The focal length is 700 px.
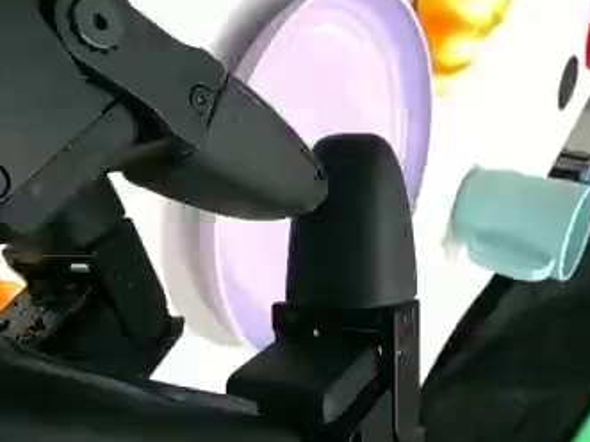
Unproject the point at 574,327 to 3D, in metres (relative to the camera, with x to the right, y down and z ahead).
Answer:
(0.408, 0.155, 0.998)

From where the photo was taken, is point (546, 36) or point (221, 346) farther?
point (546, 36)

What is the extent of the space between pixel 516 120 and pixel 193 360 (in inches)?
16.18

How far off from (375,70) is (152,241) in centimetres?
16.9

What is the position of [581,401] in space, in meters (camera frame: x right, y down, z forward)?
(0.387, 0.244, 0.912)

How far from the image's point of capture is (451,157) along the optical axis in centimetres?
53.1

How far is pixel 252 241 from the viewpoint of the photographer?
1.124 ft

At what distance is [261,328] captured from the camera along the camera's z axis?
34.2 cm

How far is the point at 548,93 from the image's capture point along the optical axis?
0.680 metres

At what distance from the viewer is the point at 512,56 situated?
58.0cm

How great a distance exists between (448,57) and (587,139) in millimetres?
1976

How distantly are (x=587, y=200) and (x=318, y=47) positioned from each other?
0.295 m

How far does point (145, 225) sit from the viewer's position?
11.28 inches

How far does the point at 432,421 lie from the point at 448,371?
3.25 inches

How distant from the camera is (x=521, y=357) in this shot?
981mm

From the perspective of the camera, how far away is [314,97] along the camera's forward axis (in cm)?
35.6

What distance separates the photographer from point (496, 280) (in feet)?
3.552

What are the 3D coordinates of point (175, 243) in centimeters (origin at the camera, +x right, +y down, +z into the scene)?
(-5.1, 1.0, 30.3)

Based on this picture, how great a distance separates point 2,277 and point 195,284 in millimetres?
96
